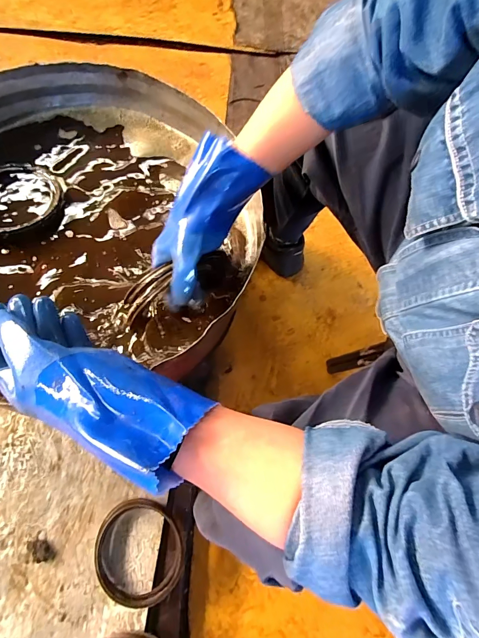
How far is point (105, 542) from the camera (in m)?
0.609
